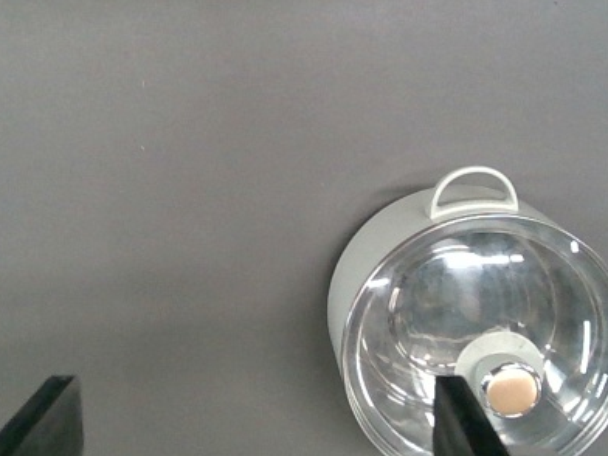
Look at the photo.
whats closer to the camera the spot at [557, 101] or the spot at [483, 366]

The spot at [483, 366].

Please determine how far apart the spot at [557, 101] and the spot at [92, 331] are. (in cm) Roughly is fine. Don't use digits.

Fifty-three centimetres.

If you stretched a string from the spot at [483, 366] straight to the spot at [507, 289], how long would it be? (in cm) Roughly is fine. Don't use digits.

Sixteen centimetres.

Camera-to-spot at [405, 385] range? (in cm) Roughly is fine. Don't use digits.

Fifty-eight centimetres.

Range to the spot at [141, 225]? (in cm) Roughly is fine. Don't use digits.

Sixty centimetres.

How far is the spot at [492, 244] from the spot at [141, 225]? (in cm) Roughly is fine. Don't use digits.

Thirty-four centimetres.

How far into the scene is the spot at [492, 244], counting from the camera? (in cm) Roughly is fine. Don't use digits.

Fifty-six centimetres.

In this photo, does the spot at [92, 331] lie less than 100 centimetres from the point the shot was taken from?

Yep.

